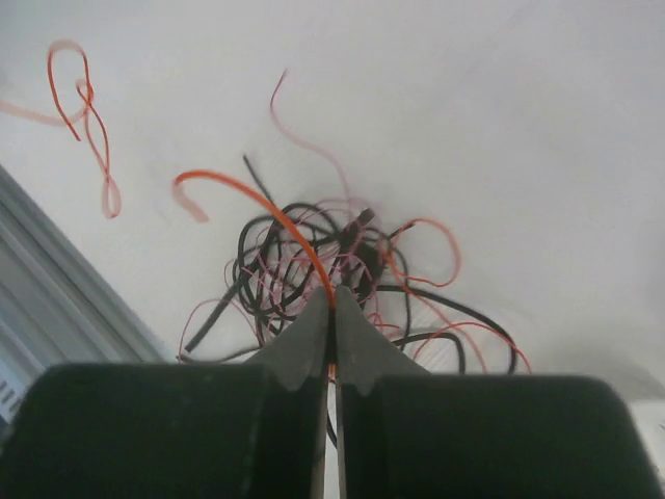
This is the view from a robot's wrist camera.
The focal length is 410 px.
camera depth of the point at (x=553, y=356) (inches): 13.3
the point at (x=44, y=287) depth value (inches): 15.2
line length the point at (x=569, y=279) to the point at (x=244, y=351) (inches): 11.3
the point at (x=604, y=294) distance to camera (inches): 13.2
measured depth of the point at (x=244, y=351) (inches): 14.3
